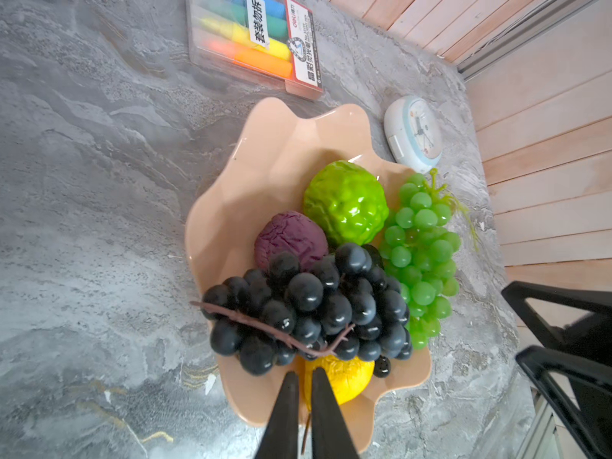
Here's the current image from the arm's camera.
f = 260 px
Q: Which is at less depth: point (105, 223) or point (546, 432)?
A: point (105, 223)
Q: What is the depth value of point (606, 248)? A rough figure will do. Don't use digits.
A: four hundred ninety-six millimetres
Q: Tell me how far into the scene point (118, 151) sits, measured from the camera. A rough figure will do. Don't use digits.
A: one hundred eighty-three millimetres
Q: Which one is closer to the lens, point (196, 152) or point (0, 288), in this image?
A: point (0, 288)
Q: Depth reading at point (285, 194)? A rough figure will do. Don't use digits.
A: two hundred thirty-nine millimetres
